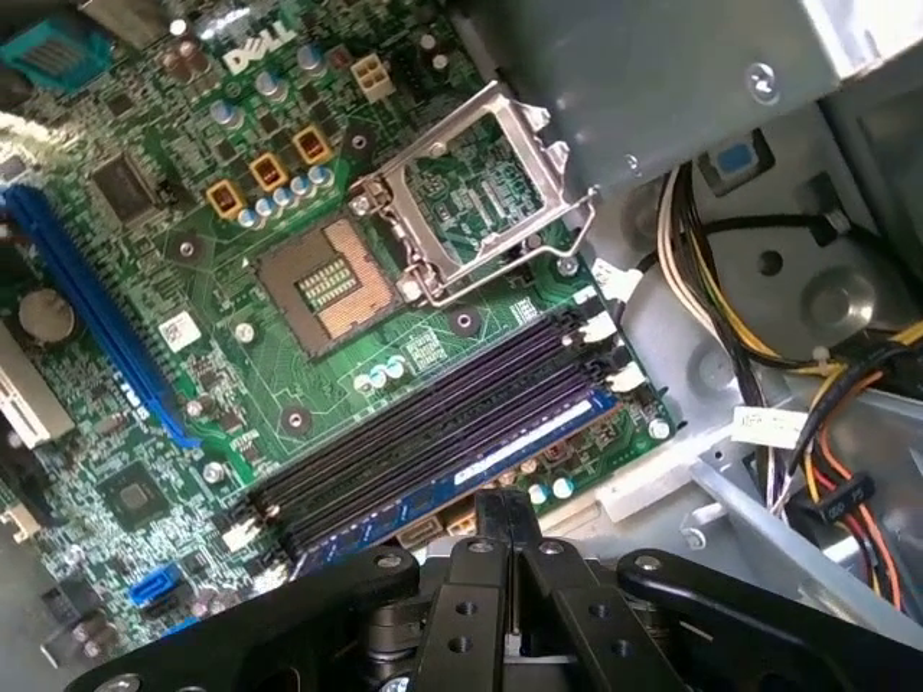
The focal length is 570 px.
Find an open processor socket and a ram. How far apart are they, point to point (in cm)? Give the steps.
Open processor socket: at (326, 283), depth ≈ 21.0 cm
Ram: at (482, 463), depth ≈ 19.9 cm
Difference in the image plane ≈ 8.6 cm
Depth difference = 21.0 - 19.9 = 1.1 cm
Straight-line distance = √(difference in the image plane² + depth difference²) = √(8.6² + 1.1²) = 8.7 cm
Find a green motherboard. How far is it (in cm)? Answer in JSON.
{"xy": [188, 332], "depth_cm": 21.3}
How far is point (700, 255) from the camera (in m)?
0.208
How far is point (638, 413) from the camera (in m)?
0.218
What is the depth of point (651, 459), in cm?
22.9
